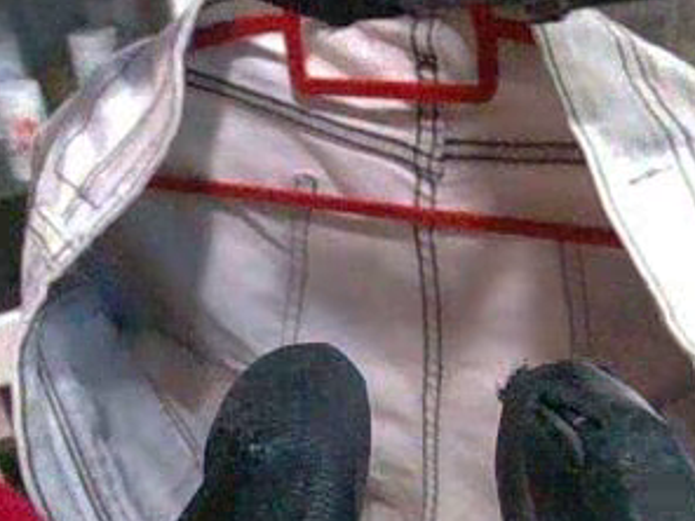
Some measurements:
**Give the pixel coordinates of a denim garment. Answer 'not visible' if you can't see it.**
(421, 327)

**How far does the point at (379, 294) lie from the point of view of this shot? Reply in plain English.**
Approximately 367 millimeters.

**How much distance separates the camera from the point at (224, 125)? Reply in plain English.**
Its depth is about 357 millimeters.

